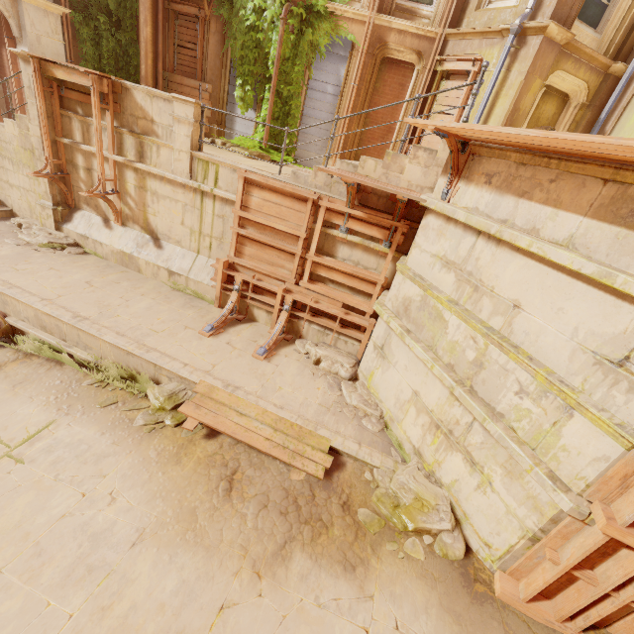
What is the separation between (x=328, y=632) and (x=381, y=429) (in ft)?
10.4

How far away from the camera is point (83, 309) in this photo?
281 inches

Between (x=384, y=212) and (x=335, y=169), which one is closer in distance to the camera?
(x=335, y=169)

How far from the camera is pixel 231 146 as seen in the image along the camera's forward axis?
11352 millimetres

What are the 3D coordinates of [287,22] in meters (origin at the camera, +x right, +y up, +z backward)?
(-0.93, 9.39, -10.10)

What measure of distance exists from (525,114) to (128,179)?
35.6ft

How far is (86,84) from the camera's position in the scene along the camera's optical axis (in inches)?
290

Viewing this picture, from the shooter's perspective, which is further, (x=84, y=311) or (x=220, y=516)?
(x=84, y=311)

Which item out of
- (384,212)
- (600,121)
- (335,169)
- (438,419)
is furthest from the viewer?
(600,121)

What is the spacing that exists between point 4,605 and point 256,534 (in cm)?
270

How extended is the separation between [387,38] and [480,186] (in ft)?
28.5

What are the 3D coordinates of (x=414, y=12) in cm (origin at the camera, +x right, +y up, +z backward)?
(300, 938, -976)

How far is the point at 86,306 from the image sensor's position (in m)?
7.26

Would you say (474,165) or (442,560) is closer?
(442,560)

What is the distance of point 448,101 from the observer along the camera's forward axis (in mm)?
9898

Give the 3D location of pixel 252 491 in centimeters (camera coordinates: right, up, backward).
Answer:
(-99, -266, -483)

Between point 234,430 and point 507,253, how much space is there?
198 inches

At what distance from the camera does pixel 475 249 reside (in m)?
4.66

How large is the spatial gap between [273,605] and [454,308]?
4.51 meters

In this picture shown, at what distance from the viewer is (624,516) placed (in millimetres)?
2977

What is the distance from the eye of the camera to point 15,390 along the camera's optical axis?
6.20m

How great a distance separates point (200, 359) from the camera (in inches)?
264

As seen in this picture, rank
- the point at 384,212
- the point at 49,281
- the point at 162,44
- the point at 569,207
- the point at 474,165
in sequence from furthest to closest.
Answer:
the point at 162,44
the point at 49,281
the point at 384,212
the point at 474,165
the point at 569,207
